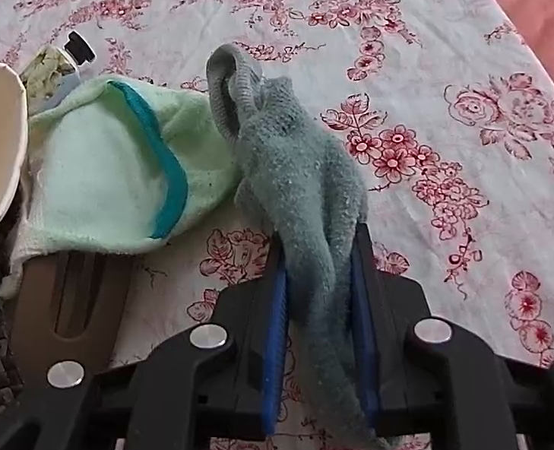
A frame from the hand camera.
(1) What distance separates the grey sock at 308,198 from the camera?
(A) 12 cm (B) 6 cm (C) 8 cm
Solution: A
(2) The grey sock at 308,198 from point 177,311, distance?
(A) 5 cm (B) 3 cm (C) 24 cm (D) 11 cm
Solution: A
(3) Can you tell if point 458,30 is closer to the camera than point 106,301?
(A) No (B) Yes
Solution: A
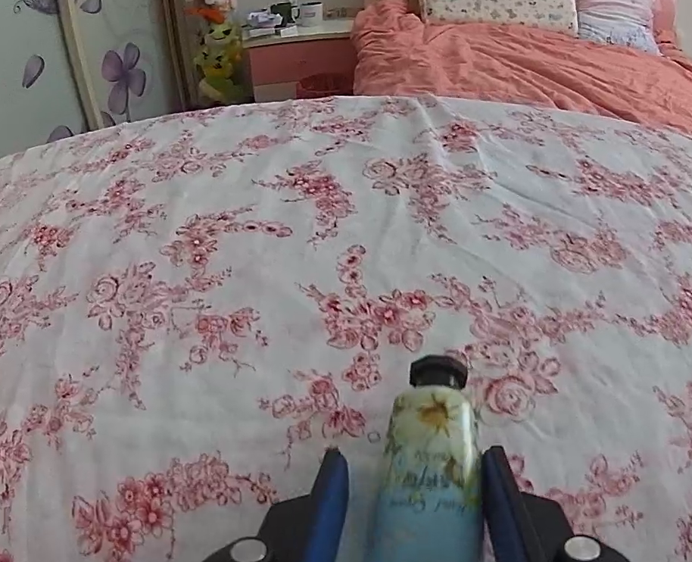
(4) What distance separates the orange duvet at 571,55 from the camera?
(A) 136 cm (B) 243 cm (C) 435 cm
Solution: A
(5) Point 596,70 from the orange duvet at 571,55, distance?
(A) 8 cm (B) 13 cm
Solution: B
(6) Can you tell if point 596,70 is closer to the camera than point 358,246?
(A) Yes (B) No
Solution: B
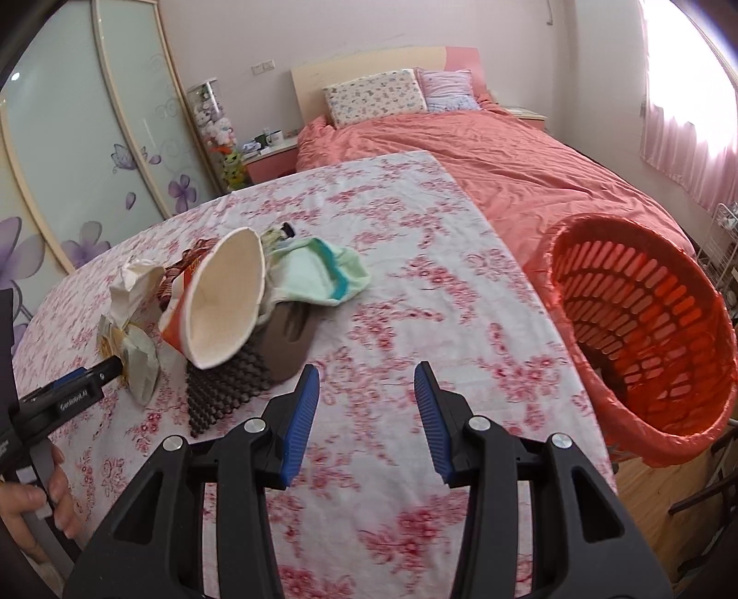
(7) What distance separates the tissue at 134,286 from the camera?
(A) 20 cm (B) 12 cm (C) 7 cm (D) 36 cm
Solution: A
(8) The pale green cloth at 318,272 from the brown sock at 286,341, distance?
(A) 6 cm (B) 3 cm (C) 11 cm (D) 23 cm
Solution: A
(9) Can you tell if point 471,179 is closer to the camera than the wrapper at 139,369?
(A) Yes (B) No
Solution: B
